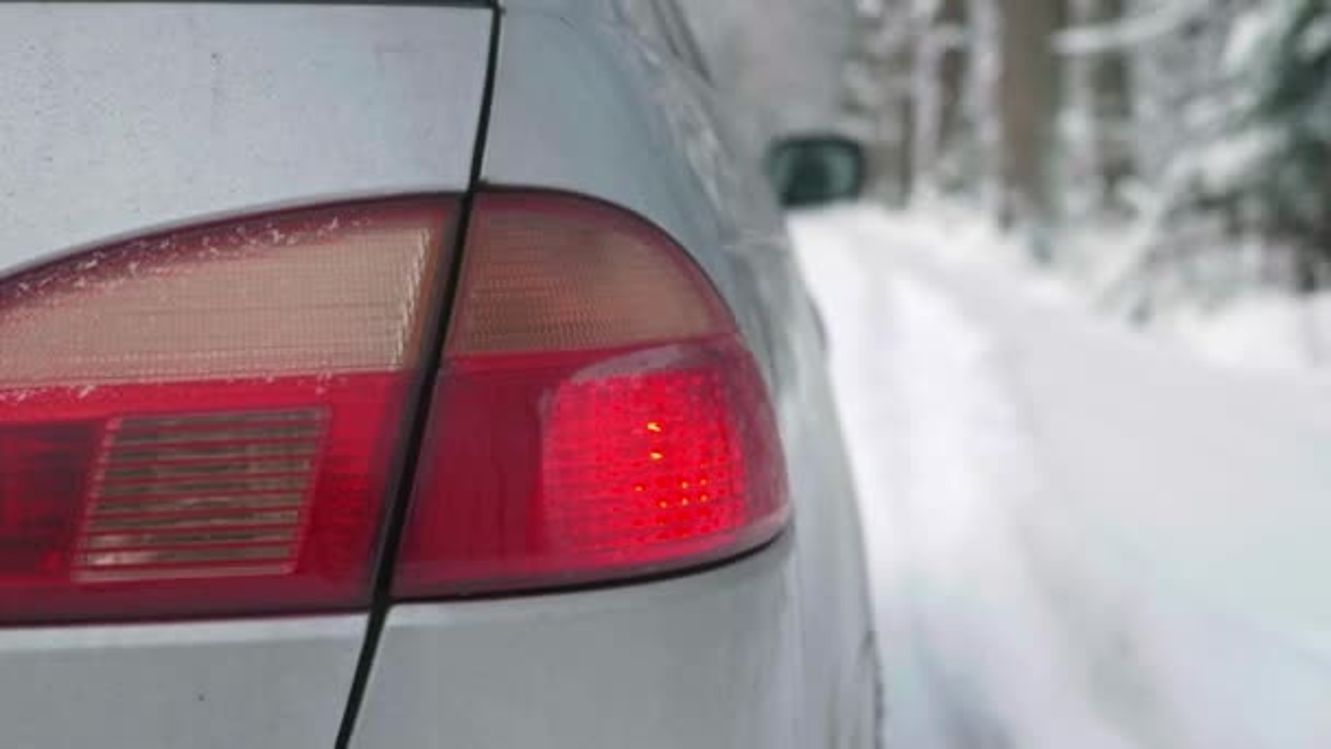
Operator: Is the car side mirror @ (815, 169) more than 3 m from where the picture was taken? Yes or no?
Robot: yes
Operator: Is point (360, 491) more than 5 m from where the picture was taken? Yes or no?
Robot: no
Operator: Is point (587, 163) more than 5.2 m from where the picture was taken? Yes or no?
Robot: no
